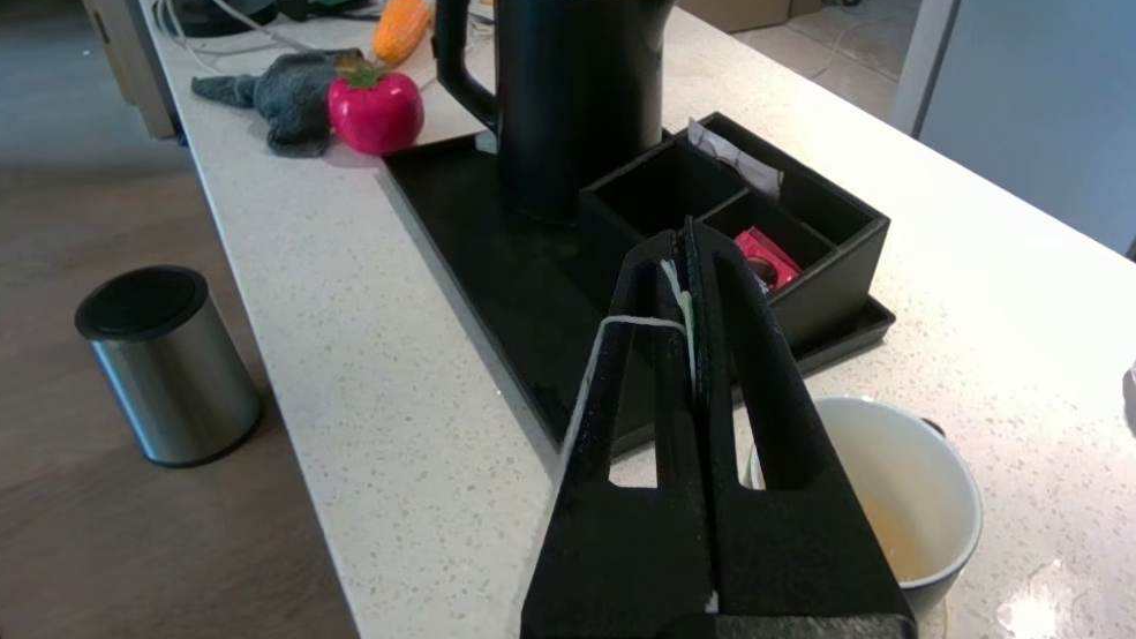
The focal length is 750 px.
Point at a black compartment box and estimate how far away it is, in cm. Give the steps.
Location: (672, 185)
Endpoints: (592, 183), (875, 268)
Apparent span = √((875 - 592)² + (268 - 183)²) = 295 px
Real span ≈ 19.7 cm
Distance = focal length · real span / apparent span = 750 · 19.7 / 295 = 50.1 cm
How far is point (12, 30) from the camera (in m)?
3.10
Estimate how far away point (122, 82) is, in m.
2.26
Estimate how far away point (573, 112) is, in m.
0.53
